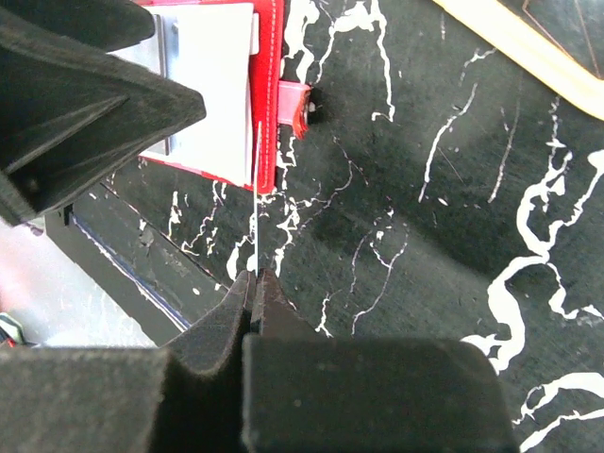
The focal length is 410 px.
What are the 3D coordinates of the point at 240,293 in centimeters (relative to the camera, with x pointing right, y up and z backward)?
(-1.7, -1.9, -11.3)

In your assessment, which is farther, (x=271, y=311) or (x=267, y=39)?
(x=267, y=39)

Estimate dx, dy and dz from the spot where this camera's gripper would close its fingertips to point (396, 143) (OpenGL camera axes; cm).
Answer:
(6.0, 5.7, -4.2)

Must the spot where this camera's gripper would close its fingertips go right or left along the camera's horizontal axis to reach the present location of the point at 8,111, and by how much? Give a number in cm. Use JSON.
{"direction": "left", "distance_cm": 7.9}

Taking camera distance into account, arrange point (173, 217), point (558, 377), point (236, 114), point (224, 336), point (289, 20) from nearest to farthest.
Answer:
point (224, 336) < point (558, 377) < point (289, 20) < point (236, 114) < point (173, 217)

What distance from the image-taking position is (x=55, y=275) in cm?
48.7

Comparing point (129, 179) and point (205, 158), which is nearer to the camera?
point (205, 158)

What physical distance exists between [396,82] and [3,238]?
0.618m

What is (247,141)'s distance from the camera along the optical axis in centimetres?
22.6

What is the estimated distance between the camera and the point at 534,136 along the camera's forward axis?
159 mm

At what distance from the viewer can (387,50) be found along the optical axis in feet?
0.592

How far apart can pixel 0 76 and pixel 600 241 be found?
0.212m

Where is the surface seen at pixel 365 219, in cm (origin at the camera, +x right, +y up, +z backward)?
(3.2, 0.4, -21.1)

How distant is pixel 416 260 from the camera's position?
0.662 feet

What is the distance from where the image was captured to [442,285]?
198 millimetres

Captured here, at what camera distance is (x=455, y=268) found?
191 mm

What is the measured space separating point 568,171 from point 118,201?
323mm

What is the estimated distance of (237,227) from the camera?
26.9 cm

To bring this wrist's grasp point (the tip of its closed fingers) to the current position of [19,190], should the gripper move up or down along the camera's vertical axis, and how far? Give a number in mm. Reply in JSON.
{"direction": "up", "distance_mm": 32}

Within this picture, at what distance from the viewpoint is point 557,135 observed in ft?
0.507

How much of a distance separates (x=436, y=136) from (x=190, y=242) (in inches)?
7.66

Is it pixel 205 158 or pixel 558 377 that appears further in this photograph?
pixel 205 158

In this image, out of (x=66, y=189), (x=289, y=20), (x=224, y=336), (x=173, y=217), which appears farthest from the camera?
(x=173, y=217)

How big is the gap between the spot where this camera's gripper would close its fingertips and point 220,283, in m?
0.157

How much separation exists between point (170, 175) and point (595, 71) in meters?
0.247

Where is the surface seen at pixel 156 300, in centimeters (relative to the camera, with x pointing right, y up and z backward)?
(-13.0, -6.6, -35.5)
